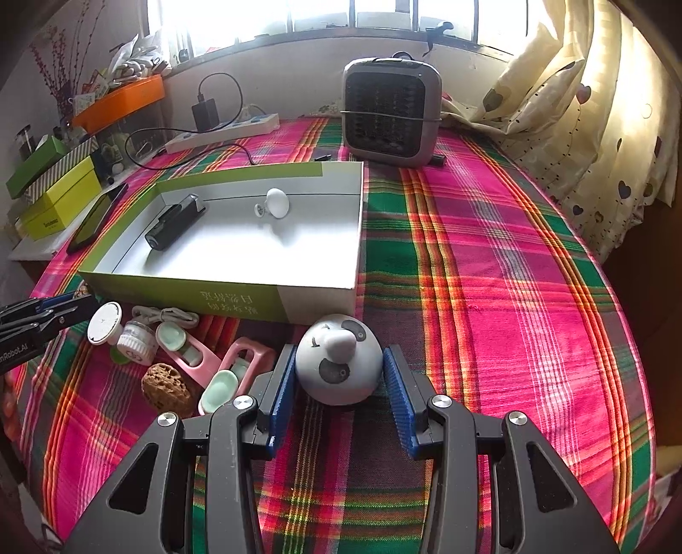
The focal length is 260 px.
Operator: Is the round white panda-face toy at (x=339, y=358) too wide to go between the gripper's fingers at their full opening of 7 centimeters? Format: JSON
Robot: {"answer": false}
Operator: Which vertical direction in the image is the small grey heater at (x=391, y=96) from the round white panda-face toy at (x=339, y=358)? Answer up or down. Format: JSON
Robot: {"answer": "up"}
Operator: So to get the round white panda-face toy at (x=339, y=358) to the small grey heater at (x=391, y=96), are we moving it closer to the camera or farther from the camera? Format: JSON
Robot: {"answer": "farther"}
